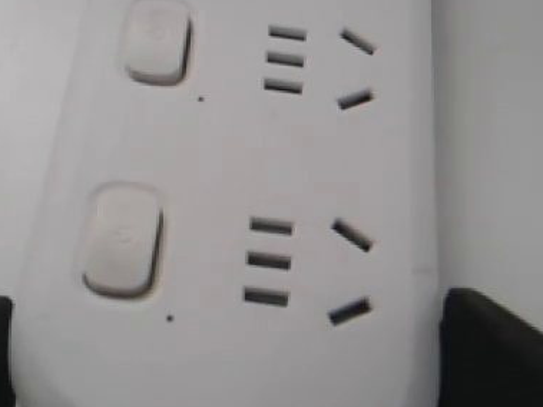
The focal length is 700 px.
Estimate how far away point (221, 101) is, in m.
0.130
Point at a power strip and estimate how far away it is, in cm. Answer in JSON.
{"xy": [227, 317], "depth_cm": 11.2}
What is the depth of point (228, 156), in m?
0.125
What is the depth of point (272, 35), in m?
0.142
